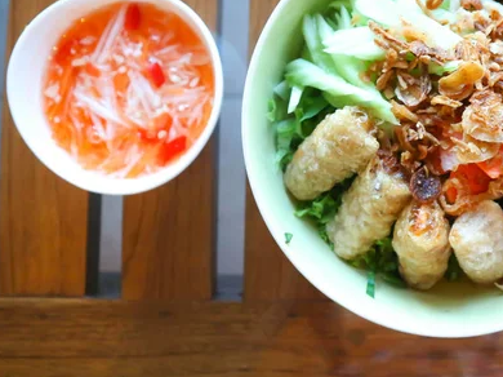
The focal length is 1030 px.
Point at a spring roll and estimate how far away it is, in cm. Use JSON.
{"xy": [368, 209], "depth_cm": 43.3}
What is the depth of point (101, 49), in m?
0.480
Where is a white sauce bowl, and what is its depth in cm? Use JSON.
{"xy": [36, 70], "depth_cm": 47.4}
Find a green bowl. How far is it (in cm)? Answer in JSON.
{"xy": [288, 43], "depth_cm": 45.8}
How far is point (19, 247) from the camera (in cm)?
49.6
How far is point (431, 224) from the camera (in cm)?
42.3
